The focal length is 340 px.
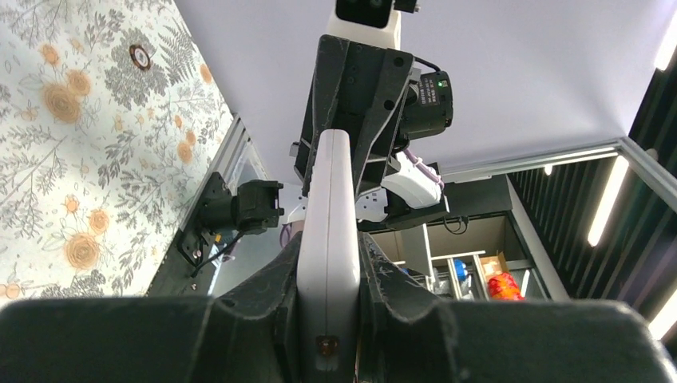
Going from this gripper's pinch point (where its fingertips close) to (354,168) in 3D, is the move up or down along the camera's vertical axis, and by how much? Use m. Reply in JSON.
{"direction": "up", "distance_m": 0.034}

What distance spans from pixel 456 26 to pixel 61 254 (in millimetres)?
745

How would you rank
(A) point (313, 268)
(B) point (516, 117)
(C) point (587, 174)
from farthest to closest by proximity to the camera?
(C) point (587, 174) > (B) point (516, 117) > (A) point (313, 268)

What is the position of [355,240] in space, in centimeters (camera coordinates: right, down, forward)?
(0.5, 1.3, 10.0)

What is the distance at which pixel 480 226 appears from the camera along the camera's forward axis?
439.7 cm

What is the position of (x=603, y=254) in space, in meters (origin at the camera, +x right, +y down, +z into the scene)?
(2.569, 0.582, 3.305)

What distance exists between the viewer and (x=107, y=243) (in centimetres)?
41.9

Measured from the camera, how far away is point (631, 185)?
9.082ft

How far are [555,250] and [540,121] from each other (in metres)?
3.988

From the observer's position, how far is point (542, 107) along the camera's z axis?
0.806 m

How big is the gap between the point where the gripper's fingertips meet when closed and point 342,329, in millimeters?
64

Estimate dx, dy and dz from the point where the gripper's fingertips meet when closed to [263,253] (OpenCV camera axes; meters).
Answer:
(-0.188, 0.125, 0.696)

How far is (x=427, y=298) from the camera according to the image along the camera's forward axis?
7.6cm

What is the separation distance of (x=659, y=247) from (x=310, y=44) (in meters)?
3.230

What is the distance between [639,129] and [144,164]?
321.1 cm

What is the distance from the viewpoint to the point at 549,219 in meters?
4.099

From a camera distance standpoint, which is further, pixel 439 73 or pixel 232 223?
pixel 232 223

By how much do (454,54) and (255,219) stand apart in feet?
1.762

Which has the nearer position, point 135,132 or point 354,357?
point 354,357

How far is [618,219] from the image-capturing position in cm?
300.5

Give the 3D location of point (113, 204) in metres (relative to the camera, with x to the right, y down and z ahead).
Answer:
(-0.292, 0.012, 0.438)

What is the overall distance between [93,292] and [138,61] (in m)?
0.346

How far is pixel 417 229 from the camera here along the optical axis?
3.782ft

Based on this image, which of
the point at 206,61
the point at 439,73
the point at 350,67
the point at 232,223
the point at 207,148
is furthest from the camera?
the point at 206,61

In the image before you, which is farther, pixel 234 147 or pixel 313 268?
pixel 234 147

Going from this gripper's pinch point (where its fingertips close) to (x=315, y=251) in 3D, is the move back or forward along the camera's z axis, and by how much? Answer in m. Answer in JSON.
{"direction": "back", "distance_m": 0.059}

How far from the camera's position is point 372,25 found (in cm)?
25.9
